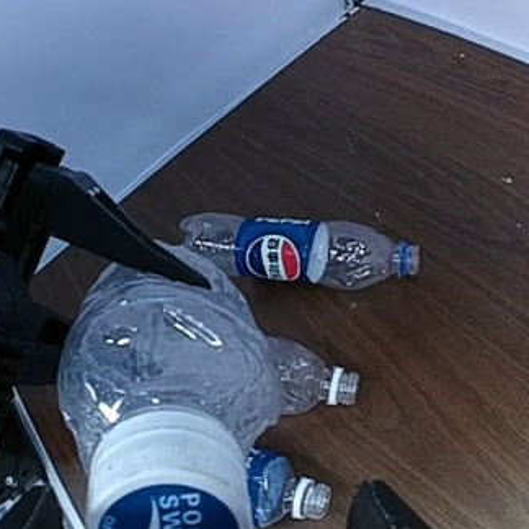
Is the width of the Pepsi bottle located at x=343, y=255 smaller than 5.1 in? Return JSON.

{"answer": true}

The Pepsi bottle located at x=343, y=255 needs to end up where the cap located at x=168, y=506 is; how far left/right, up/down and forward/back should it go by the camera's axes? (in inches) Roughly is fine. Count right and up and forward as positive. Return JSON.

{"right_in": -5, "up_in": -1, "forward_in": -16}

